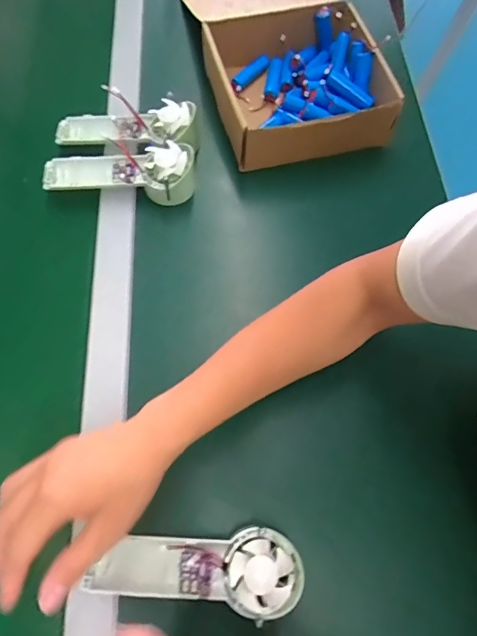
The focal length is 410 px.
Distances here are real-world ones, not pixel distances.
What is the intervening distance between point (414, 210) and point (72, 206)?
1.444 ft

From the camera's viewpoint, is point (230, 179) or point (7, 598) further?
point (230, 179)

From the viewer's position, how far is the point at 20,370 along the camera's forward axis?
539mm

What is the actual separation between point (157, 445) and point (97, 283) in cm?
21.8

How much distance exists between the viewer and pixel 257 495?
1.425 ft

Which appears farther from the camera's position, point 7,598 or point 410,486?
point 410,486

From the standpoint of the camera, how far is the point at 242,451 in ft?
1.45

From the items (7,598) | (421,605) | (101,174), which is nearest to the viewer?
(7,598)

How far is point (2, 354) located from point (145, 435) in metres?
0.32

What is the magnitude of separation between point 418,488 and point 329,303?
22.3 cm

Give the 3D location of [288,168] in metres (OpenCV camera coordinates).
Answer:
(0.064, -0.191, 0.529)

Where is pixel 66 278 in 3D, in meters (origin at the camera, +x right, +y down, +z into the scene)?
(-0.222, -0.051, 0.533)

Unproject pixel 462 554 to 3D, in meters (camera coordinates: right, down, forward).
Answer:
(0.213, 0.225, 0.394)

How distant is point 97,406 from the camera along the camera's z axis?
410 millimetres

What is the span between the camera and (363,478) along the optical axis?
0.43 meters

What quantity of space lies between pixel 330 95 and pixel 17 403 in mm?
575

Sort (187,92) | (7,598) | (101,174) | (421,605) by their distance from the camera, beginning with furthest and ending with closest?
(187,92) → (101,174) → (421,605) → (7,598)

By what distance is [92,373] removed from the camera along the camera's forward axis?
0.42m

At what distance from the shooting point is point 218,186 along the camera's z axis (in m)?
0.54

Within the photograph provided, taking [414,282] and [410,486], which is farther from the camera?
[410,486]

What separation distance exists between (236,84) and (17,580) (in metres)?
0.60

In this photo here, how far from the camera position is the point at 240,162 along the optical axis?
1.757 ft

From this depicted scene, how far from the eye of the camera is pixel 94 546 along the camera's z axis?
0.29m
